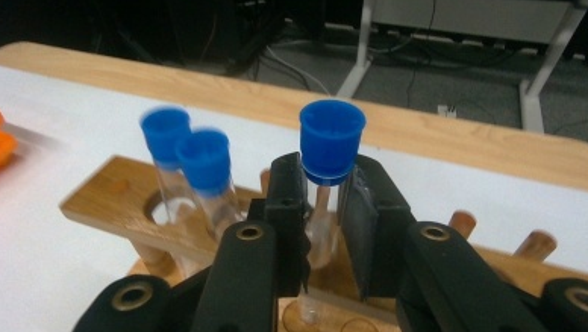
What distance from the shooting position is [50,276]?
0.676ft

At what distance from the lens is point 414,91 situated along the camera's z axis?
1.533 m

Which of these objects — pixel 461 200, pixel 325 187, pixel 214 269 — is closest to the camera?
pixel 214 269

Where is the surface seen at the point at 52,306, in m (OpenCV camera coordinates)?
(-0.143, 0.084, 0.192)

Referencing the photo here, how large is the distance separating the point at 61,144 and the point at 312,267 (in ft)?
1.008

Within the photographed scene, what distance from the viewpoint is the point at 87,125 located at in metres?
0.324

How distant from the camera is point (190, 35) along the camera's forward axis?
4.672ft

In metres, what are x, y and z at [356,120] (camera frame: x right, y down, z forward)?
(0.014, -0.010, 0.072)

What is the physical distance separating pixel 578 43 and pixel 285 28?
1553mm

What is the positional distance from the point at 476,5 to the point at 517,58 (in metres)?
0.607

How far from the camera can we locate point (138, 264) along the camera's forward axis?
0.634ft

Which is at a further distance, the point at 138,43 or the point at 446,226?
the point at 138,43

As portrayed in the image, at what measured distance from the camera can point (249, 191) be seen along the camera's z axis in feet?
0.425

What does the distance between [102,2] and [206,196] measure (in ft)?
5.051

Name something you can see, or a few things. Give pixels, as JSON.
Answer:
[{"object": "clear tube", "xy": [328, 172]}]

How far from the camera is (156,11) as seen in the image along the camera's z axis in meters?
1.288

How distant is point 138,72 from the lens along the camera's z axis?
1.455 ft

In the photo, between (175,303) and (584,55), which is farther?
(584,55)
